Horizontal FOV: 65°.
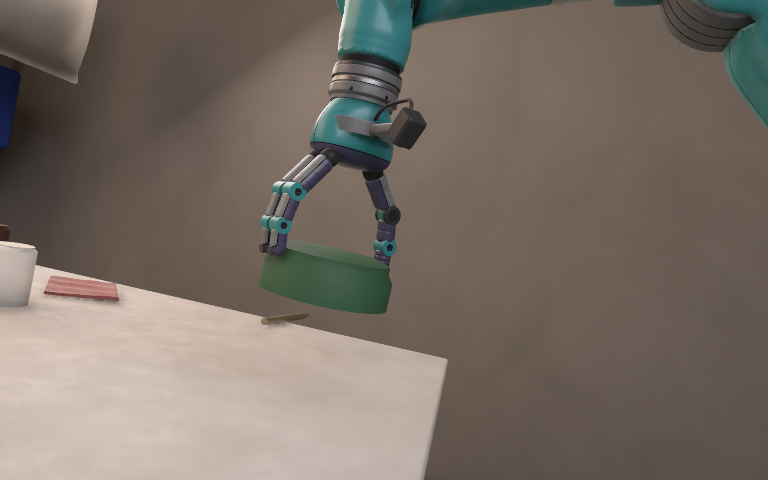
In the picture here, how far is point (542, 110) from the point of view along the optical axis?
2291 mm

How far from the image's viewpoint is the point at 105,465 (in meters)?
0.398

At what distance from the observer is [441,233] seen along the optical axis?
7.685ft

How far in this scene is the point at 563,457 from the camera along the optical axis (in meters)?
2.267

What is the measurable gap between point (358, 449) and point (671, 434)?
2080 mm

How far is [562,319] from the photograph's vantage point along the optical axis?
227.3 cm

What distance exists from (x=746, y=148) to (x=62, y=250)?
2742mm

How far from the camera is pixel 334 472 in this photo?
18.05 inches

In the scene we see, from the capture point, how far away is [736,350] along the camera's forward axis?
2183mm

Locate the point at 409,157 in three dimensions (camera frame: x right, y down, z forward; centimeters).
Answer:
(10.0, -32.3, 236.4)

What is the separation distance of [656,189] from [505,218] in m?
0.558

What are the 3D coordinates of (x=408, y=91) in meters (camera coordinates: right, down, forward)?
(0.096, -0.583, 2.367)

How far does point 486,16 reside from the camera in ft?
7.630

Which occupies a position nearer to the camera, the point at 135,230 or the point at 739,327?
the point at 739,327

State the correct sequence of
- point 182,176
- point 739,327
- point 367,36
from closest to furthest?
point 367,36, point 739,327, point 182,176

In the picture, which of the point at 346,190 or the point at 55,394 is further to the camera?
the point at 346,190

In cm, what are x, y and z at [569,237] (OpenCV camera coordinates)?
(69.9, -0.9, 227.2)

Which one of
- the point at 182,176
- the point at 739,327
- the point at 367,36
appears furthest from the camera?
the point at 182,176

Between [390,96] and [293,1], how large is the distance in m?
2.153

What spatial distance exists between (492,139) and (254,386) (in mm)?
1853

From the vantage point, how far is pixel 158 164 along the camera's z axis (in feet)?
8.257

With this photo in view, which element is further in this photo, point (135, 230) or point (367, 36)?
point (135, 230)

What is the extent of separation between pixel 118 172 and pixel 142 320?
192.6 cm
